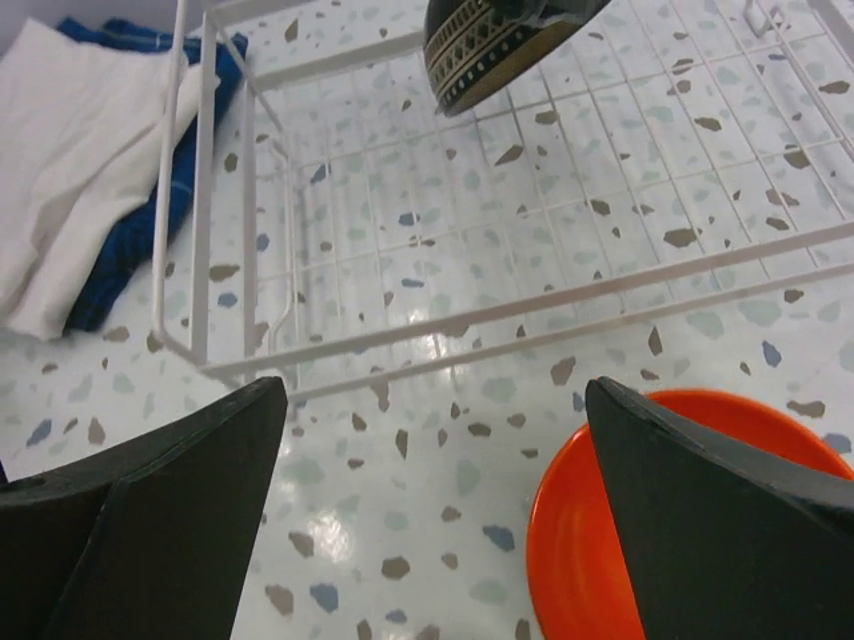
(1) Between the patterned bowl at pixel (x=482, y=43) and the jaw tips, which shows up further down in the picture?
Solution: the jaw tips
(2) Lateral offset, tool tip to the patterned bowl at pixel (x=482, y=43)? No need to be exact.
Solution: 2 centimeters to the right
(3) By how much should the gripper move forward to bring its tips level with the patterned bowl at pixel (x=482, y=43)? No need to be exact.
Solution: 18 centimeters
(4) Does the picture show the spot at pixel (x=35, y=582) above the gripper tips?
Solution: no
